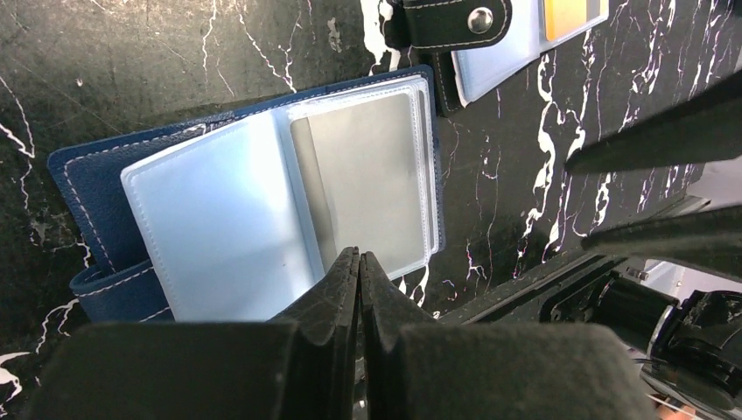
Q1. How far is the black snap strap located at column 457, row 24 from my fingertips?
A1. approx 10 cm

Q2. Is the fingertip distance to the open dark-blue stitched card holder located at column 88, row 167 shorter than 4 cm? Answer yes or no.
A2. no

